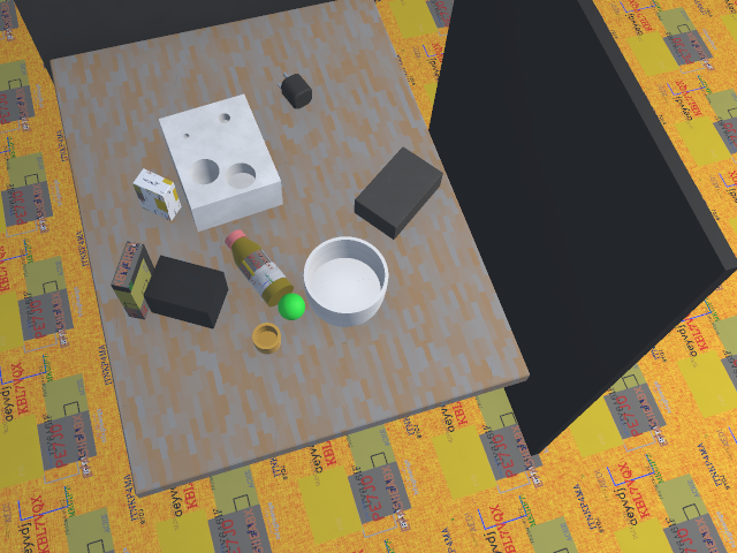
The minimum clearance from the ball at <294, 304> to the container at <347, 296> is 0.6 cm.
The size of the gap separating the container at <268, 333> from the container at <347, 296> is 5.6 cm.
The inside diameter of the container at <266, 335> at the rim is 3.0 cm.
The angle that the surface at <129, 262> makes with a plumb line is 89°.
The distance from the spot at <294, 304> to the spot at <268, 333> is 5.7 cm.
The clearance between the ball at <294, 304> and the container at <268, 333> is 1.7 cm.
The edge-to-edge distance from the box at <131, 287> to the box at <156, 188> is 9.3 cm.
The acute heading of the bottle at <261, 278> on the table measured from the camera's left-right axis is 52°.
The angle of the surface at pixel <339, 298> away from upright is 90°.
